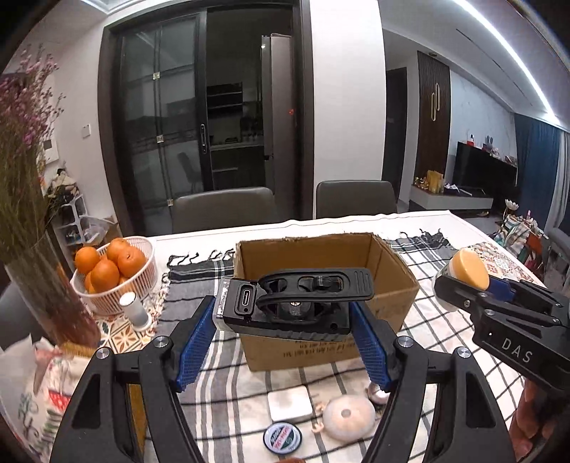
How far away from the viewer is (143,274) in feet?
1.330

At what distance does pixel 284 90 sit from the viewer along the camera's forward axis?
1.365m

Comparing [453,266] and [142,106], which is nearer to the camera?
[453,266]

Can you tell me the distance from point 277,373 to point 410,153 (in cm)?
311.3

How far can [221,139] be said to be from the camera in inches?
121.87

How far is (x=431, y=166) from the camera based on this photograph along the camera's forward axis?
7.854ft

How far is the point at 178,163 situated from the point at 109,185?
0.595m

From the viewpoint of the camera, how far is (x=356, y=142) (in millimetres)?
1434

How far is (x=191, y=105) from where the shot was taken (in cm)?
120.2

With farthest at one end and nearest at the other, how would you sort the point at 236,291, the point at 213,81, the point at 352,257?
the point at 213,81 > the point at 352,257 > the point at 236,291

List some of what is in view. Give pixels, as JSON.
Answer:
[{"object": "TV", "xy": [486, 167]}]

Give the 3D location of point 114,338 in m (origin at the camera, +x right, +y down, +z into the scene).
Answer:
(-0.343, 0.197, 0.316)

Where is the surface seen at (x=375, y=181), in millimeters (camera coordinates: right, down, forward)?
(391, -254, 842)

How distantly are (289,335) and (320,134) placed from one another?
1.512 m

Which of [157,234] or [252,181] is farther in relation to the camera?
[252,181]

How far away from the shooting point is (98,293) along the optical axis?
326mm

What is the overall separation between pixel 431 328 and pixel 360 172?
1.450 meters

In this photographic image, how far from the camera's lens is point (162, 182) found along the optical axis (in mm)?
1442
